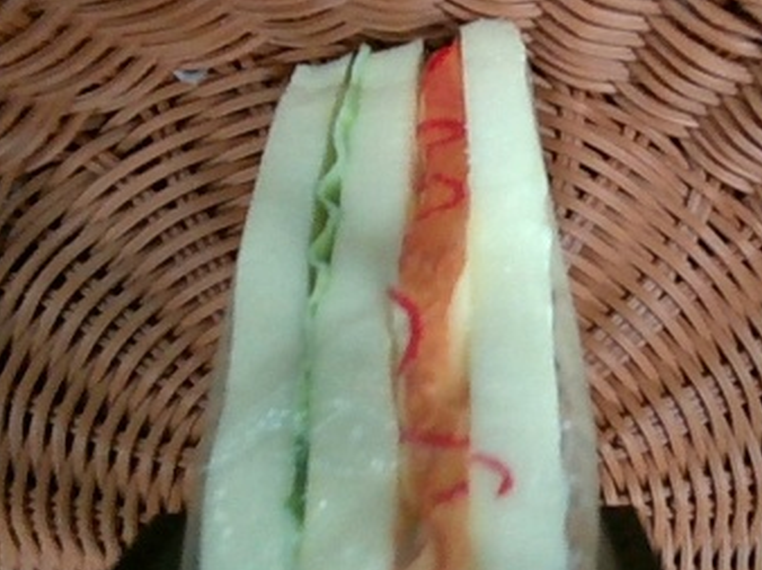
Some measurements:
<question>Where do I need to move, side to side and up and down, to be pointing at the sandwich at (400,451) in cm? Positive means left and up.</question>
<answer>0.4, 3.2</answer>
